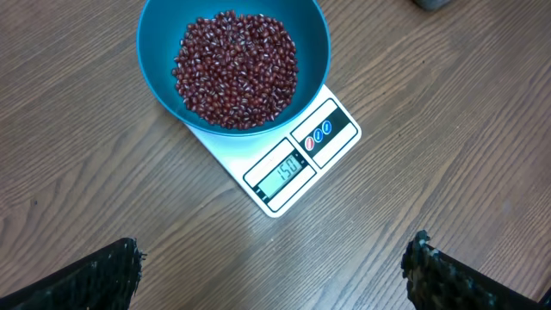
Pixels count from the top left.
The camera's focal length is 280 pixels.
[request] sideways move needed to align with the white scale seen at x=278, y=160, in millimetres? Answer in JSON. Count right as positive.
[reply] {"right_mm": 2}
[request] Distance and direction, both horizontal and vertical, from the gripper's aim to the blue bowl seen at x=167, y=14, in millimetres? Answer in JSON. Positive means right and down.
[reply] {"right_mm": -103, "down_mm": -77}
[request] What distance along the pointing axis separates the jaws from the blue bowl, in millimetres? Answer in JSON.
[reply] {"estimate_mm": 222}
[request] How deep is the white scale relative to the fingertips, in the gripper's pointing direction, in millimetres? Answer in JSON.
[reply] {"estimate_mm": 209}
